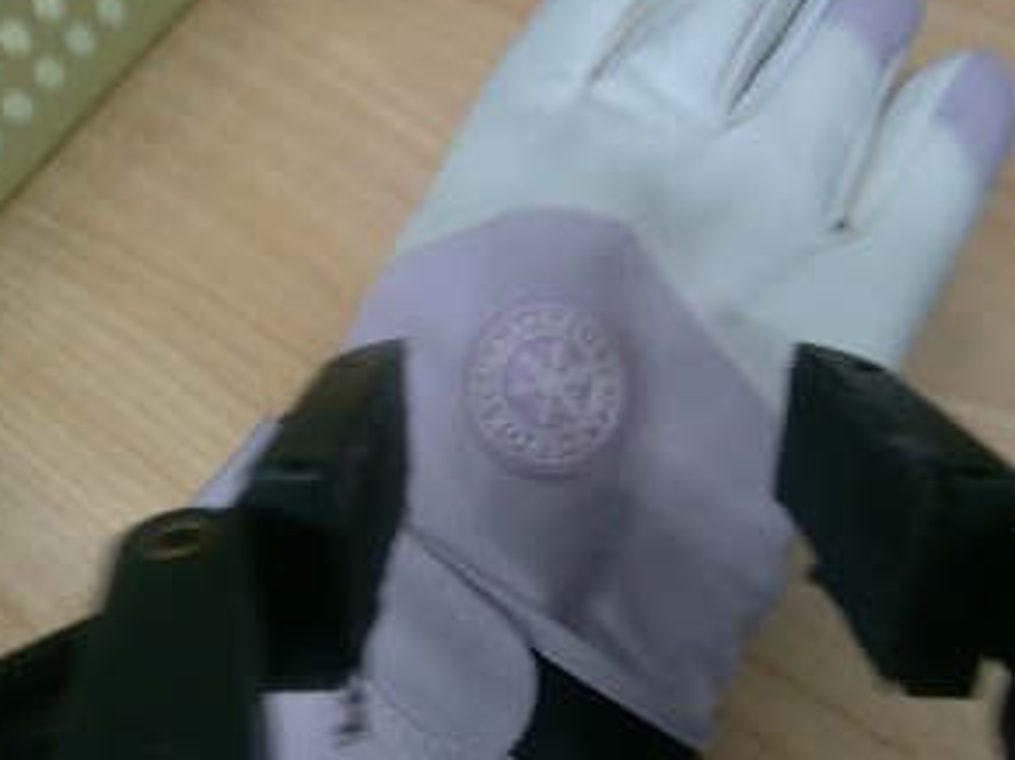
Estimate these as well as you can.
If you listed the objects in the order a Hebrew reader scans a line, which comes last, the round embossed badge or the glove? the round embossed badge
If this photo were rotated 180 degrees, would the round embossed badge end up to the left or right of the glove? right
Rotating the picture 90 degrees counterclockwise, which would sit farther left, the glove or the round embossed badge? the glove
